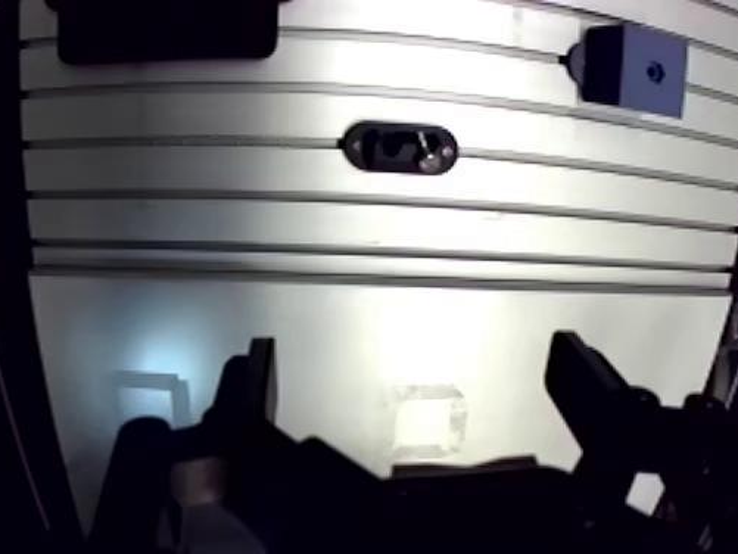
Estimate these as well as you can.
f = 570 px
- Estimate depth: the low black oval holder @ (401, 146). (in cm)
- I'd say 48.2 centimeters.
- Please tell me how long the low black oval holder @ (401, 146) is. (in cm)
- It comes to about 10.9 centimeters.
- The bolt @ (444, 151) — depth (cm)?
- Close to 48.9 centimeters.
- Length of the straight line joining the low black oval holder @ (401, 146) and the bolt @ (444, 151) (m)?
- Estimated: 0.041 meters.
